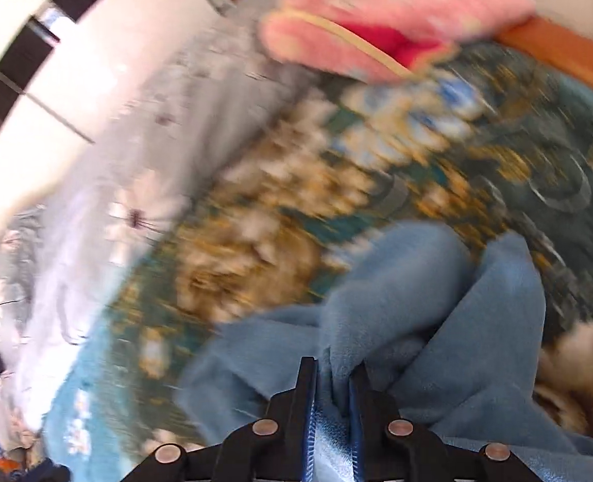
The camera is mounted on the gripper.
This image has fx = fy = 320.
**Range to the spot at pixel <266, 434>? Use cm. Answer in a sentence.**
The spot at pixel <266, 434> is at a depth of 6.9 cm.

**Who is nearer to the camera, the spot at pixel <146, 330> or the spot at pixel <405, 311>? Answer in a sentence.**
Weighing the spot at pixel <146, 330> against the spot at pixel <405, 311> for camera distance, the nearer is the spot at pixel <405, 311>.

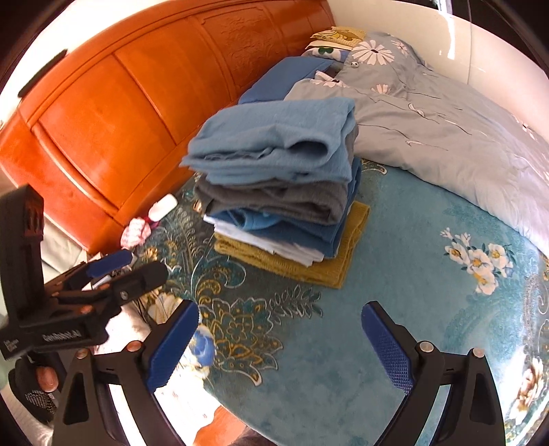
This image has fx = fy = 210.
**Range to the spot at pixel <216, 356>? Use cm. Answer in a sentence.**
The spot at pixel <216, 356> is at a depth of 34.4 cm.

